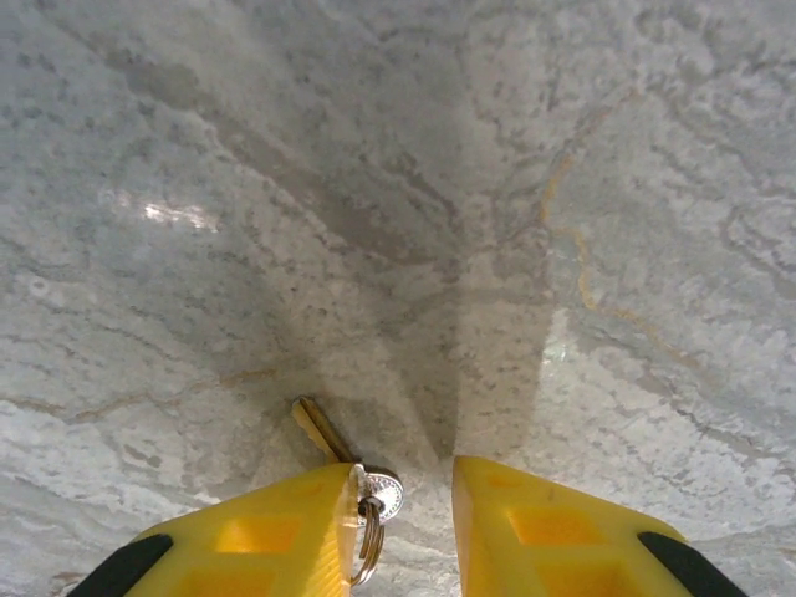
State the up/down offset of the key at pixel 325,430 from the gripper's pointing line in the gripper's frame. up by 1.3 centimeters
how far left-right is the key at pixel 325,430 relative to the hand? left by 1.4 centimeters
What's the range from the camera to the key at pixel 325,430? 8.7 centimeters
